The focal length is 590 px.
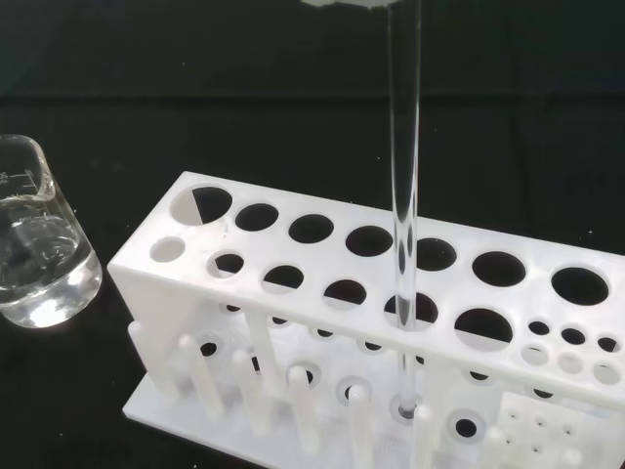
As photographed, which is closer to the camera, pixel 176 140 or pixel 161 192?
pixel 161 192

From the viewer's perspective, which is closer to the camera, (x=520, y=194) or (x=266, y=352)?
(x=266, y=352)

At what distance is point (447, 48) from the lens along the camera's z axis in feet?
1.82

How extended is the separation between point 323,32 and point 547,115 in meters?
0.24

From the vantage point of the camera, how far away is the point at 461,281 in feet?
0.81

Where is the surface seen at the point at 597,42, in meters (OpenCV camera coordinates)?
(0.252, -0.173, 0.538)

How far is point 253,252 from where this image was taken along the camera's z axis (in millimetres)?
271

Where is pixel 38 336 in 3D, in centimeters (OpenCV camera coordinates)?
(-16.7, 6.1, 36.3)

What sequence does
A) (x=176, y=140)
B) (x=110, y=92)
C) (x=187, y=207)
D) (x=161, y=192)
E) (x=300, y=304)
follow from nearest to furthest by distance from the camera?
(x=300, y=304), (x=187, y=207), (x=161, y=192), (x=176, y=140), (x=110, y=92)

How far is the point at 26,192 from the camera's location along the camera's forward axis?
14.63 inches

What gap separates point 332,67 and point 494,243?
334 mm

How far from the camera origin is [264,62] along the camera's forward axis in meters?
0.57

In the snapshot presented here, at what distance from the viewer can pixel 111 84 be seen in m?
0.56

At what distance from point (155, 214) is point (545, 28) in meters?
0.44

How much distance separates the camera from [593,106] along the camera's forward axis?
0.47m

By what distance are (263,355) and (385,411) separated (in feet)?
0.24

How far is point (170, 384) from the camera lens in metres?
0.30
